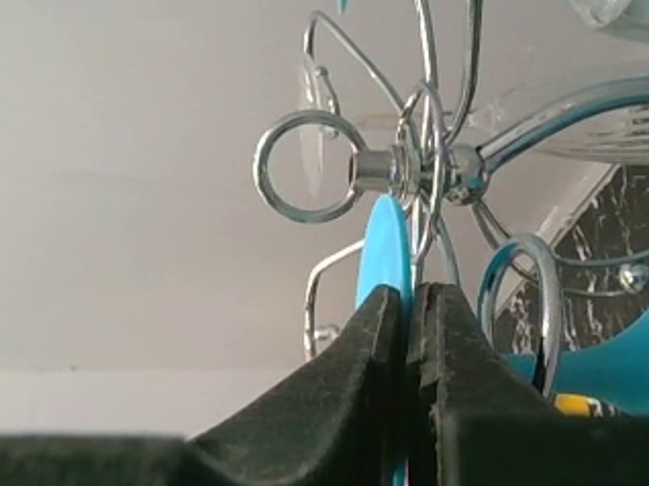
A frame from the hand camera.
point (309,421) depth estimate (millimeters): 83
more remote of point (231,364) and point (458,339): point (231,364)
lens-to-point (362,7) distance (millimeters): 607
